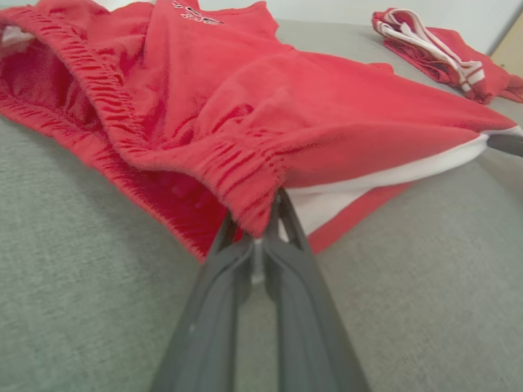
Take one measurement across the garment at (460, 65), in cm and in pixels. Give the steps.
True size ≈ 20.7 cm
Opposite edges: (381, 12), (508, 98)
Apparent size = √((508 - 381)² + (98 - 12)²) = 153 px
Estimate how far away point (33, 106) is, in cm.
17.7
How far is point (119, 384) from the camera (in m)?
0.117
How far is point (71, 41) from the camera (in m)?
0.160
